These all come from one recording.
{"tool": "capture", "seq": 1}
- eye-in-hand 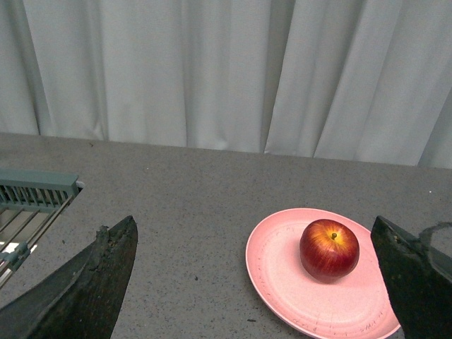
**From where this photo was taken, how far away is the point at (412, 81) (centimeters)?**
59.6 cm.

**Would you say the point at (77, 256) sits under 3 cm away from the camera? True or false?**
False.

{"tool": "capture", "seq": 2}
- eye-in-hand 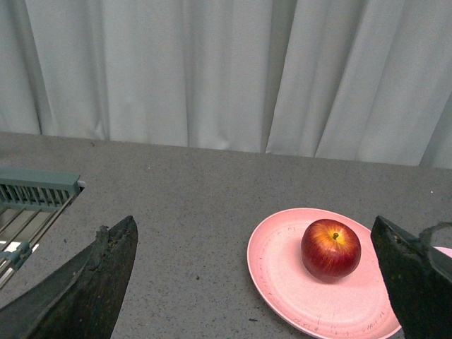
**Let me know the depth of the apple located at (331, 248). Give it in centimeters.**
37.2 cm.

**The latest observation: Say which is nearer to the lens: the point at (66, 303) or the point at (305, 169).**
The point at (66, 303).

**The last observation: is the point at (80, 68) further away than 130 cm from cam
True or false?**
False.

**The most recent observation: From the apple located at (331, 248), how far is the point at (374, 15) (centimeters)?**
44.9 cm.

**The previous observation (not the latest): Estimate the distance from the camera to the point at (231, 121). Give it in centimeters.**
69.3 cm.

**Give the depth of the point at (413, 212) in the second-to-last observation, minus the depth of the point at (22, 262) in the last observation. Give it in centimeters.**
10.3 cm.

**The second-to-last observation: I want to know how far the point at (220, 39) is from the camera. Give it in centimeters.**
59.3 cm.

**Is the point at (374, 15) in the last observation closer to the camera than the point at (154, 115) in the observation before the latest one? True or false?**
True.

